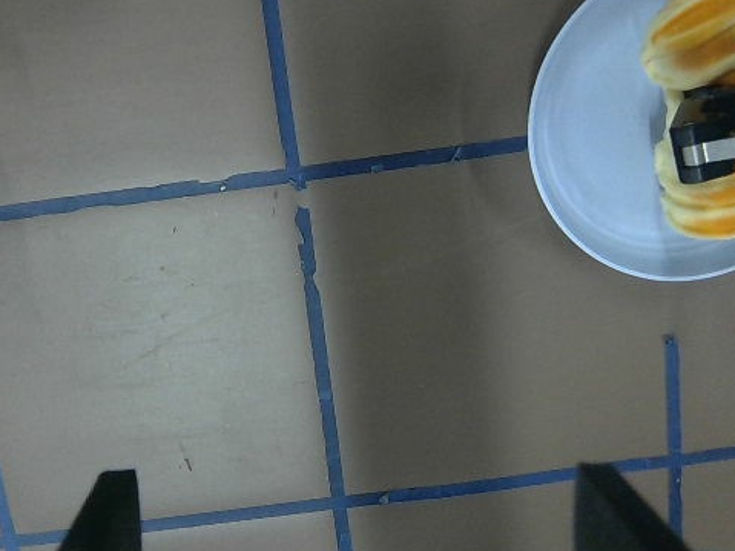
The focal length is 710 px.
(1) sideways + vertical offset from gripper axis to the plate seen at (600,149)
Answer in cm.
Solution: 18.1 cm right, 7.4 cm up
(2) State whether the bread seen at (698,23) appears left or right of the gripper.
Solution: right
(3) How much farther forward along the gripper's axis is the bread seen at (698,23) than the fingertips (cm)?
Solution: 22.7 cm
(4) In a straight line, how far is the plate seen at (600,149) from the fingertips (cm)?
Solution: 36.4 cm
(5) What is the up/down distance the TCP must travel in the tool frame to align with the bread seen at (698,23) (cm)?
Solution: 13.9 cm up
